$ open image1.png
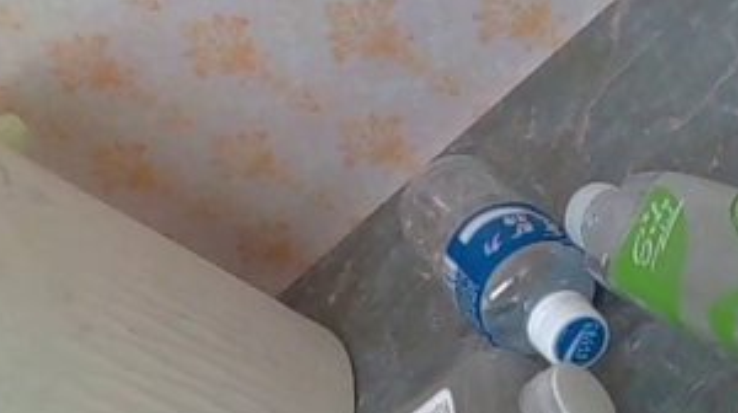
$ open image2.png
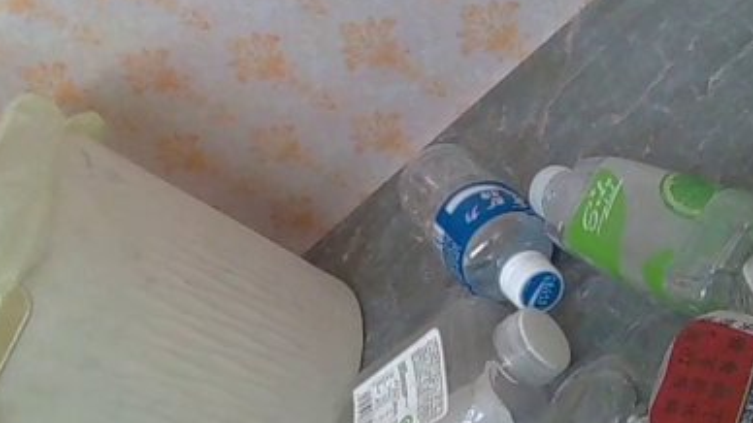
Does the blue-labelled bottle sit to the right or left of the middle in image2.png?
Right.
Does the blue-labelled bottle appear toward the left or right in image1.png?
Right.
